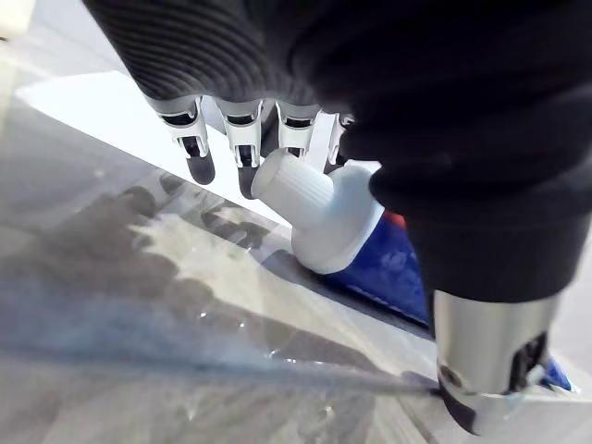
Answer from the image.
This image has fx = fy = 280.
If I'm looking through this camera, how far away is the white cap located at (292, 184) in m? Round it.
0.11 metres
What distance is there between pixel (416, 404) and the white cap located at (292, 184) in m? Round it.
0.08 metres
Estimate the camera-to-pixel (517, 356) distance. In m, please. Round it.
0.06 metres
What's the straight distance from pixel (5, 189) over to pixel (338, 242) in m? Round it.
0.10 metres
